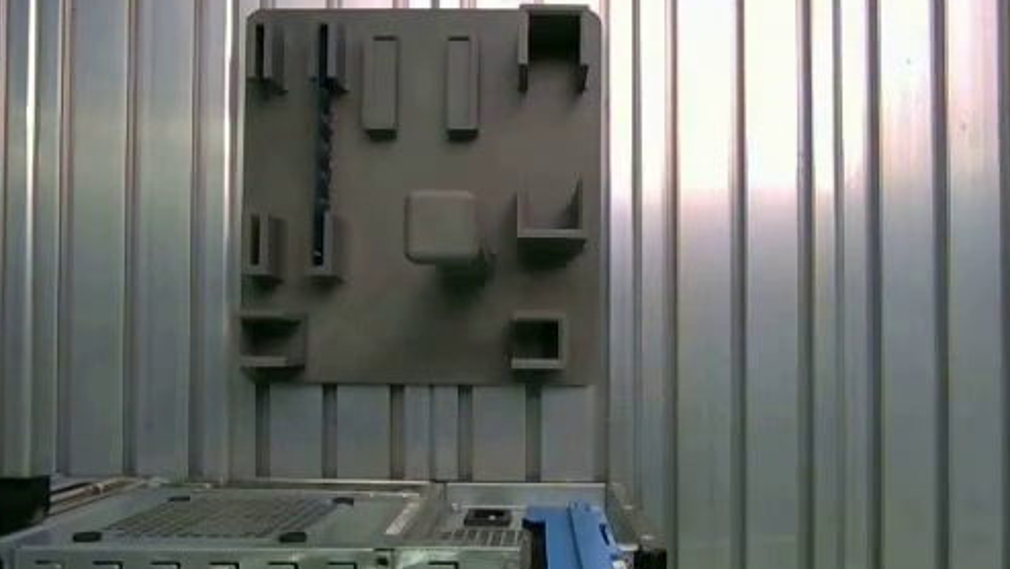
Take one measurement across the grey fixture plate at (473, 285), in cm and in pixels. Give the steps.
Actual size ≈ 21.4 cm
Opposite edges: (420, 11), (420, 383)
Apparent size = 383 − 11 = 372 px
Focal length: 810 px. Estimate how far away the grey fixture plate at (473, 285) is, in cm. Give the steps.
Distance from the camera = focal length × actual size ÷ apparent size = 810 × 21.4 ÷ 372 = 46.6 cm
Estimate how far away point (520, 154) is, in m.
0.463
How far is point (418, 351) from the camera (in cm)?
46.4
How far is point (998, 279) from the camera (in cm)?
47.0
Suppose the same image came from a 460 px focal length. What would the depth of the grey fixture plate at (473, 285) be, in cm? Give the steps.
Distance from the camera = focal length × actual size ÷ apparent size = 460 × 21.4 ÷ 372 = 26.5 cm
